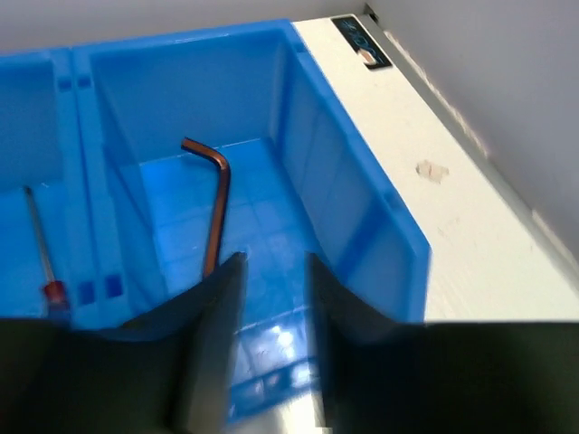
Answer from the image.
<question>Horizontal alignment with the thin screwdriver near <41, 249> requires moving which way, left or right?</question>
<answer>Hmm, left.</answer>
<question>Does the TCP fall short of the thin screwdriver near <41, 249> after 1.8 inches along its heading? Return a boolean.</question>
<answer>True</answer>
